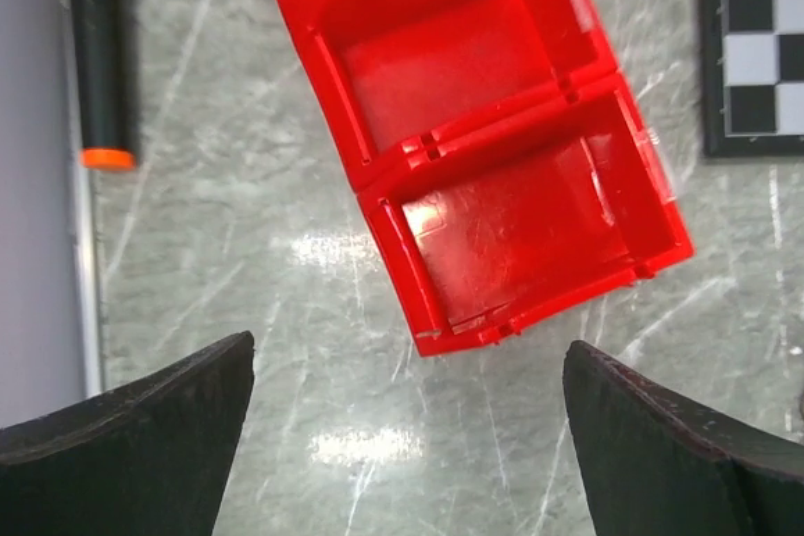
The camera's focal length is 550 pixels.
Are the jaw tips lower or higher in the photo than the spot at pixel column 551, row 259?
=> lower
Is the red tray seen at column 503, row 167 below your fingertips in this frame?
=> no
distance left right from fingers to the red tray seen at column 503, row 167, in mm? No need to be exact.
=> right: 57mm
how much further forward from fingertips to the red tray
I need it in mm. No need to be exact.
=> 238mm
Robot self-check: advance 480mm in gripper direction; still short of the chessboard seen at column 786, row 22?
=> no
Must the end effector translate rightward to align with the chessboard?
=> yes
